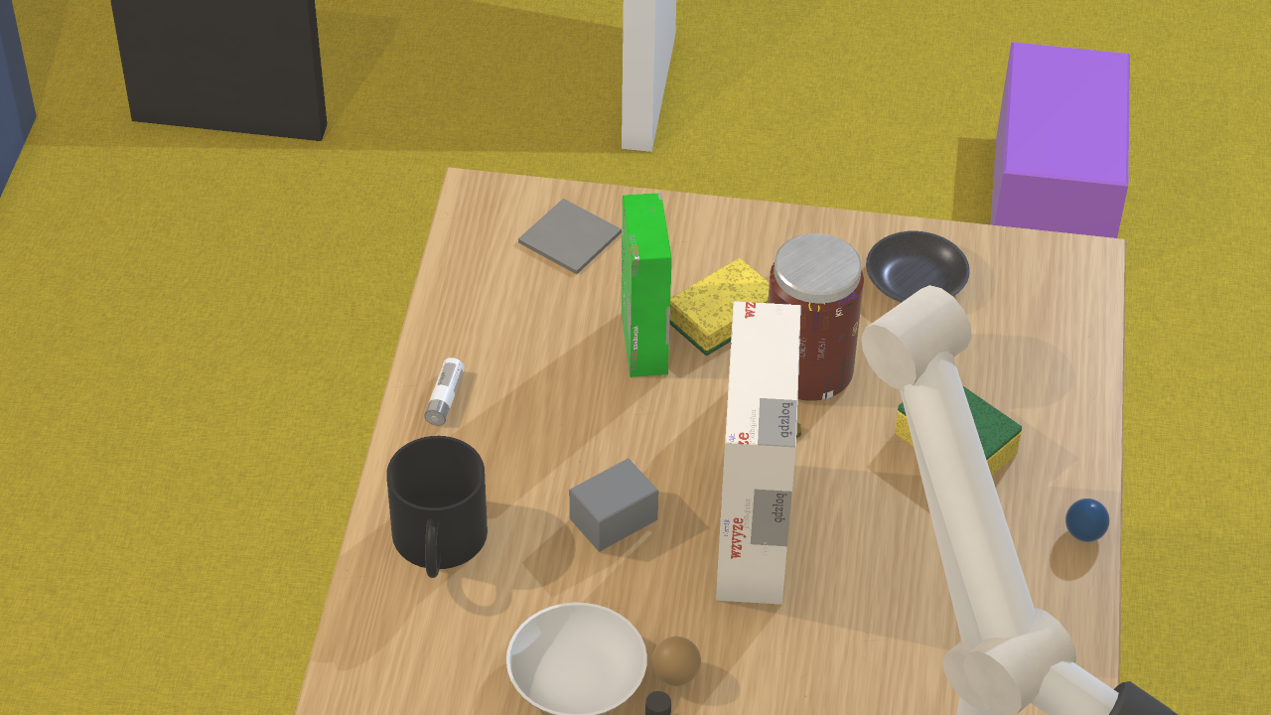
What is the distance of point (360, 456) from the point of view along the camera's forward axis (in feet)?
11.751

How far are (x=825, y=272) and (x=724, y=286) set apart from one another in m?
0.175

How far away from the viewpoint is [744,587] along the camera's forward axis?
7.437ft

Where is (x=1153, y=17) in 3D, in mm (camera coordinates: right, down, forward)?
(863, -567, 4256)

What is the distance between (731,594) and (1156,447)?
1.489 metres

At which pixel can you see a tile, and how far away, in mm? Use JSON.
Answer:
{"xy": [569, 235], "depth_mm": 2589}

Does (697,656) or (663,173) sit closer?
(697,656)

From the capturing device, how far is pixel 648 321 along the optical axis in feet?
7.908

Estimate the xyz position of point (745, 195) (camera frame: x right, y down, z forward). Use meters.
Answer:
(0.170, -0.251, 3.952)

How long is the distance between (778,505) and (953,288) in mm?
452

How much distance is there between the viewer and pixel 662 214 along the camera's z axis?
2389 millimetres

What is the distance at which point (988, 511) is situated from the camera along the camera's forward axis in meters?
1.832

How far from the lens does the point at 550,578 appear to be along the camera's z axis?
2299 millimetres

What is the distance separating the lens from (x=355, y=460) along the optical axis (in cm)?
357.7

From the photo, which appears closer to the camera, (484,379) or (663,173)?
(484,379)

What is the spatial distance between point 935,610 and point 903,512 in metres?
0.114

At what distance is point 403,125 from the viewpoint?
4051mm

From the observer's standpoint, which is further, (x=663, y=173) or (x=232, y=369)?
(x=663, y=173)
